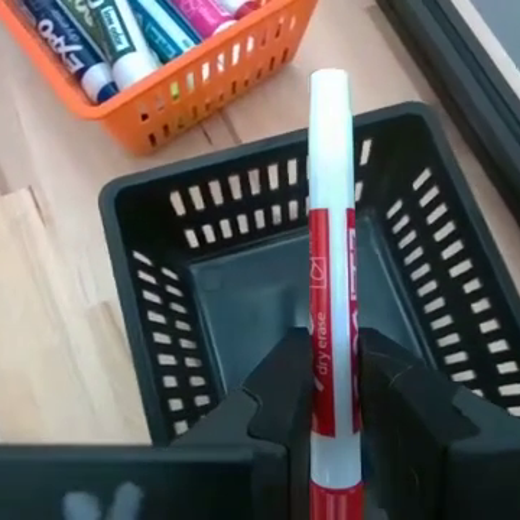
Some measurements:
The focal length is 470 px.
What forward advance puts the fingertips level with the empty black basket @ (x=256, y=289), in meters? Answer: ~0.077 m.
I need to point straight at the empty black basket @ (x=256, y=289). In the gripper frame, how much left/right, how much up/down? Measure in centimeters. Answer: Left: 2.3 cm, down: 2.1 cm.
